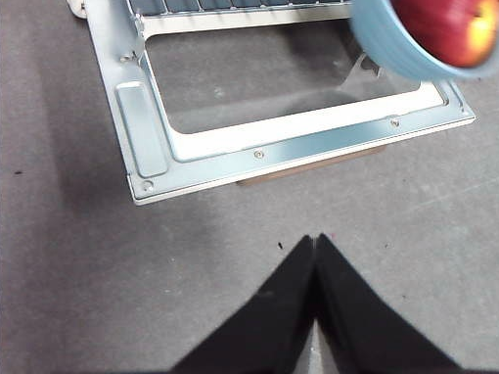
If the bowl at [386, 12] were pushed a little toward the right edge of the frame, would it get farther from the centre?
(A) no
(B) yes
B
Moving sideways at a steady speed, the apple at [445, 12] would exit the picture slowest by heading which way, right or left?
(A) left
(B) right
A
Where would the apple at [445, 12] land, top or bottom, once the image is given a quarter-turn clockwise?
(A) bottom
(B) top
A
